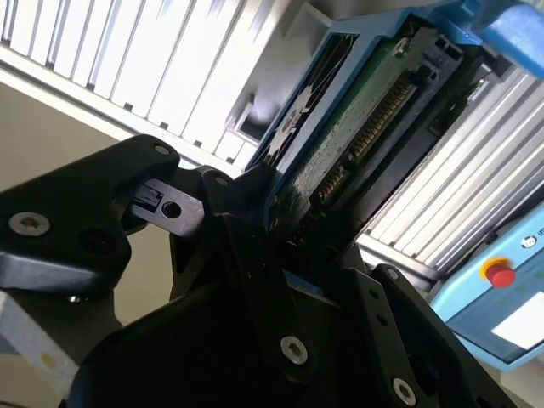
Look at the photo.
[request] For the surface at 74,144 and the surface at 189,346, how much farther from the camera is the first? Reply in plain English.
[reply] The surface at 74,144 is 309 millimetres farther back.
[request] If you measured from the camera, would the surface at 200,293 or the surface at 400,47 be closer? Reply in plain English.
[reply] It looks like the surface at 200,293 is nearer.
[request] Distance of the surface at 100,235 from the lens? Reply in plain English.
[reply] The depth is 68 millimetres.
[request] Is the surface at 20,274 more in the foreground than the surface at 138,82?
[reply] Yep
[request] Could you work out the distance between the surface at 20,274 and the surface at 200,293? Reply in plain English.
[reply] Approximately 33 millimetres.
